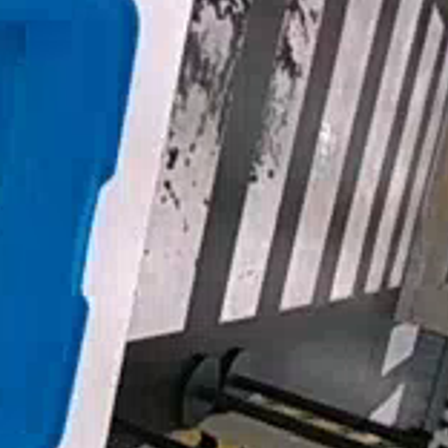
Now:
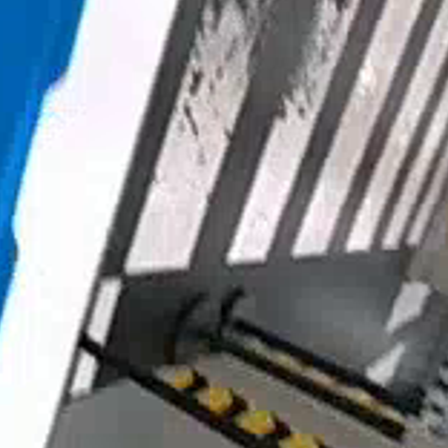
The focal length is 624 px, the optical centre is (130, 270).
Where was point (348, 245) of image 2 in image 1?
[333, 294]
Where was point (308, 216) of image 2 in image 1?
[291, 270]
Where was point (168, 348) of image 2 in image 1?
[175, 413]
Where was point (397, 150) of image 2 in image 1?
[365, 200]
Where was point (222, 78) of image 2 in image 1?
[196, 152]
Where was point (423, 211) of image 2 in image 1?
[399, 254]
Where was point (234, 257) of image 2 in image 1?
[225, 315]
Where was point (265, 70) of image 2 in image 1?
[233, 139]
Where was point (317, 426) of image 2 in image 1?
out of view
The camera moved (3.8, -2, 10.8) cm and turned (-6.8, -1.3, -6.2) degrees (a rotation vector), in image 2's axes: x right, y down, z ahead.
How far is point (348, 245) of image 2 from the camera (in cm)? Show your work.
Match in image 1: (333, 294)
Lens distortion: small
Corrected for the turn = (333, 294) rotated by (6.8, 1.3, 6.2) degrees = (349, 243)
Parallax in y = 243 − 245 = -2 px, too small to triangulate
Depth ≈ 402.6 cm
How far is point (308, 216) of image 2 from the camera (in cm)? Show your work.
Match in image 1: (291, 270)
Lens distortion: small
Corrected for the turn = (291, 270) rotated by (6.8, 1.3, 6.2) degrees = (310, 214)
Parallax in x = 310 − 308 = 2 px, too small to triangulate
Depth ≈ 318.7 cm
